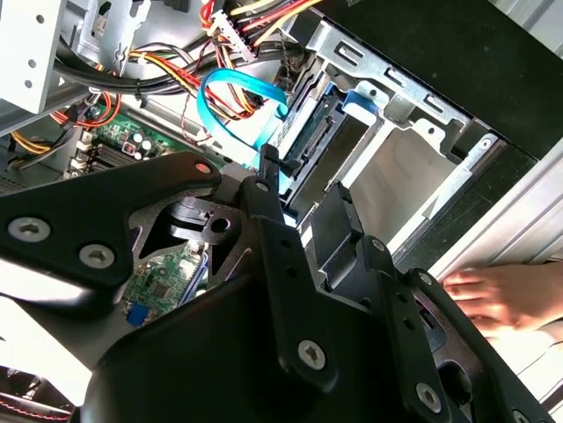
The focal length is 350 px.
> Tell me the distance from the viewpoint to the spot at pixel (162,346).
62 mm
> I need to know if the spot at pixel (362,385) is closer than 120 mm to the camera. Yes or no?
yes
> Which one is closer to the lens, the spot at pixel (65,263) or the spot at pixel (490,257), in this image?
the spot at pixel (65,263)
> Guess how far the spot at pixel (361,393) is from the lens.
69 mm
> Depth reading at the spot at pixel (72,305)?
63 mm
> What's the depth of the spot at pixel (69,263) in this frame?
62 mm
